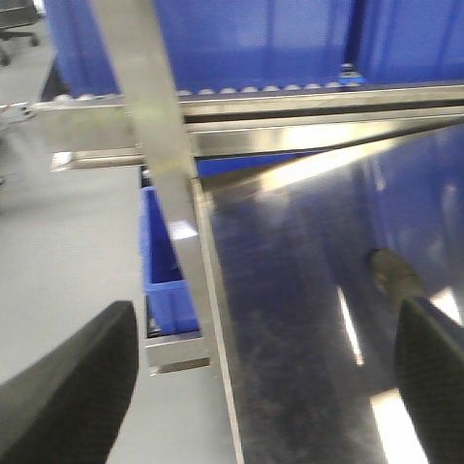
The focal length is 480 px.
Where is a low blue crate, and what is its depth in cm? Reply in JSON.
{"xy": [166, 286], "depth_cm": 98.3}
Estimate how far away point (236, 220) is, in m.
0.62
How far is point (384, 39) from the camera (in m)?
0.75
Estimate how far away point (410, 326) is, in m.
0.11
